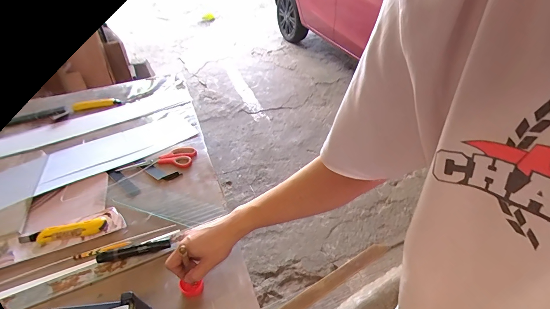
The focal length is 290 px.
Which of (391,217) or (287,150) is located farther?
(287,150)

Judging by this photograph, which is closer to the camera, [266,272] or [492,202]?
[492,202]

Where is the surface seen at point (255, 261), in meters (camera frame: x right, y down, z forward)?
(-0.095, 0.505, 1.393)

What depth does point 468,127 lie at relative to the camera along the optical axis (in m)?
0.197

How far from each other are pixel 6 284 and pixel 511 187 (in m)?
0.779

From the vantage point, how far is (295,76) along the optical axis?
2.841 meters

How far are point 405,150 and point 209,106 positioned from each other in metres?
2.385

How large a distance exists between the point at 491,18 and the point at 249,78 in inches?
109.40

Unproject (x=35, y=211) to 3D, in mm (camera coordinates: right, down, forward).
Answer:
(-535, 126, 657)

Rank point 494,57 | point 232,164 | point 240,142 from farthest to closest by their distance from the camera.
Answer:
point 240,142 > point 232,164 > point 494,57

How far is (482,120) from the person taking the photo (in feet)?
0.622

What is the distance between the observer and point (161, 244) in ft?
1.908

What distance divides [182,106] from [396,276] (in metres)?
1.154

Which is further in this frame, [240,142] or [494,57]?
[240,142]

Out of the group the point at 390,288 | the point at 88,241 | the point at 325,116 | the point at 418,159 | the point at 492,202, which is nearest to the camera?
the point at 492,202

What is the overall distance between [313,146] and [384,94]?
1.772 m

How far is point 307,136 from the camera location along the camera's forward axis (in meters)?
2.139

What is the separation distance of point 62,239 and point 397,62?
2.292ft

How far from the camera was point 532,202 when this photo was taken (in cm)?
18.3

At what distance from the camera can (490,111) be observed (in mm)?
184

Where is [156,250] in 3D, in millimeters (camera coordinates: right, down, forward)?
(-234, 190, 582)

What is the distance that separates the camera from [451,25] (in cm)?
19.2

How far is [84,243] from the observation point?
1.980 ft
